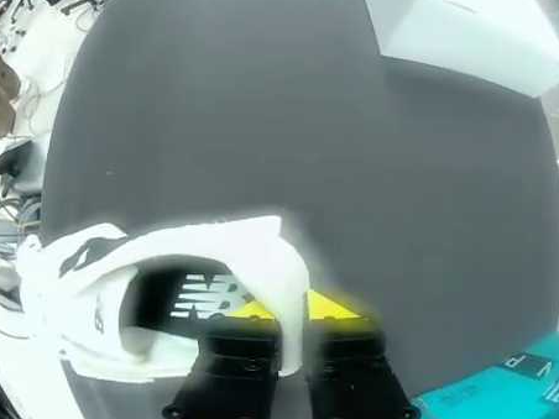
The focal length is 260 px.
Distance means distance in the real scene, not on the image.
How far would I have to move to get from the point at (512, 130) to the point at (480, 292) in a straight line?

My estimate is 0.208 m.

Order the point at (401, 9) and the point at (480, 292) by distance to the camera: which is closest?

It looks like the point at (401, 9) is nearer.

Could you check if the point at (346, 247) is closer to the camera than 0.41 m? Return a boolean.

True

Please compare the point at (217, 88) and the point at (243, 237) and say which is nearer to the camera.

It looks like the point at (243, 237) is nearer.

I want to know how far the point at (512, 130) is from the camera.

Roughly 0.221 m from the viewpoint.

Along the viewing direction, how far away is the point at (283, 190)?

Depth: 0.212 m.

